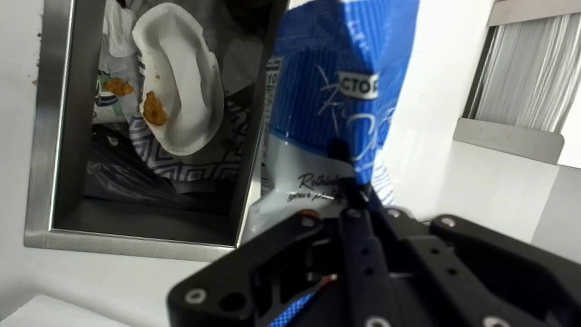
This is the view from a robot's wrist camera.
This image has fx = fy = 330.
the paper tray @ (200, 108) depth estimate	39.9 centimeters
the chute @ (61, 136) depth value	25.6 centimeters
depth to the surface at (11, 116)	24.5 centimeters
